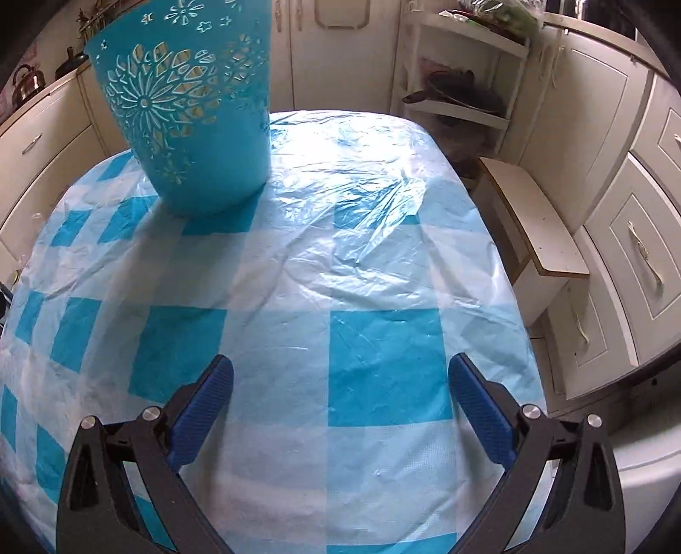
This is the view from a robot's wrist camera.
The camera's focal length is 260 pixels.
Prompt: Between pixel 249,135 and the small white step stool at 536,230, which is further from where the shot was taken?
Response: the small white step stool at 536,230

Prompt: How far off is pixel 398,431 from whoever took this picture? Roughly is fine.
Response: 4 in

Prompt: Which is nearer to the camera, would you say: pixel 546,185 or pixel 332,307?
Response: pixel 332,307

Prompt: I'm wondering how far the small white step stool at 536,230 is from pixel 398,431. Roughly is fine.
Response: 21 in

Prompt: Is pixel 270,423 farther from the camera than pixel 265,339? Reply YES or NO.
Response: NO

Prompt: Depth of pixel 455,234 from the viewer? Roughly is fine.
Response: 6 in

